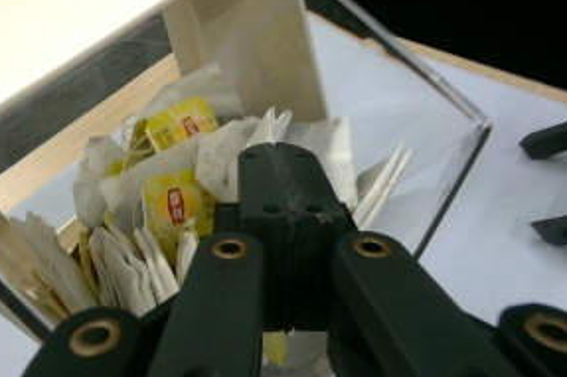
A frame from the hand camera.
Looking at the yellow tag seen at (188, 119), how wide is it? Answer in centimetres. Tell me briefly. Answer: Side to side, the width of the yellow tag seen at (188, 119) is about 1.5 centimetres.
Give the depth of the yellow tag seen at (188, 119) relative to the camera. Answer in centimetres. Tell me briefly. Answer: In this image, the depth of the yellow tag seen at (188, 119) is roughly 19.0 centimetres.
